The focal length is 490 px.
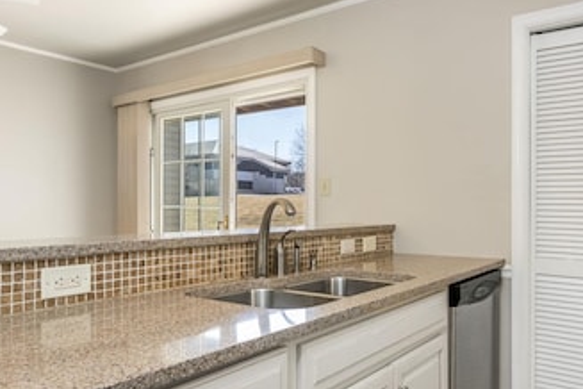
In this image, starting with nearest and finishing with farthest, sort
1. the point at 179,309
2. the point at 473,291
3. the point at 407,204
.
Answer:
1. the point at 179,309
2. the point at 473,291
3. the point at 407,204

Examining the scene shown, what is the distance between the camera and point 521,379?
2282mm

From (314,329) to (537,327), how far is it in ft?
5.29

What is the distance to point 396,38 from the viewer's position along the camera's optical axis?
2.82 m

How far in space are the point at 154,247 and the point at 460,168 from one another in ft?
5.39

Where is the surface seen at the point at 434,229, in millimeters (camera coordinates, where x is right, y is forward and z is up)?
(796, 2637, -192)

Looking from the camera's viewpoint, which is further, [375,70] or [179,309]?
[375,70]

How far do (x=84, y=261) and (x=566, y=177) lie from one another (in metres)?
2.07

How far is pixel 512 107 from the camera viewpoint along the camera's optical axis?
2.34 meters

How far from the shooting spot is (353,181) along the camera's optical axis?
3.02 metres

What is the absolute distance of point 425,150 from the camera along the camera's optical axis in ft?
8.81

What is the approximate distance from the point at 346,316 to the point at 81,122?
12.8 feet

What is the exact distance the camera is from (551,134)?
2281 mm

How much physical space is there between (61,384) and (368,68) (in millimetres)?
2510

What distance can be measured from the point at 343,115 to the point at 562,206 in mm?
1387

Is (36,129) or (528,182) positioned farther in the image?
(36,129)

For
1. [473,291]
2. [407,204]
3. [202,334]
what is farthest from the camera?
[407,204]

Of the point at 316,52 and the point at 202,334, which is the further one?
the point at 316,52

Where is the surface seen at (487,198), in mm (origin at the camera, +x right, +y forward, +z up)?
(1013, 2428, -24)

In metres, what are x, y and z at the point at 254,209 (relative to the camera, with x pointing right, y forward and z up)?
(-0.26, 3.74, -0.12)

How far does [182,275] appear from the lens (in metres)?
1.72

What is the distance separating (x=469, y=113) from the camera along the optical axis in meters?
2.50

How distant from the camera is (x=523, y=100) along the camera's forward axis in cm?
232
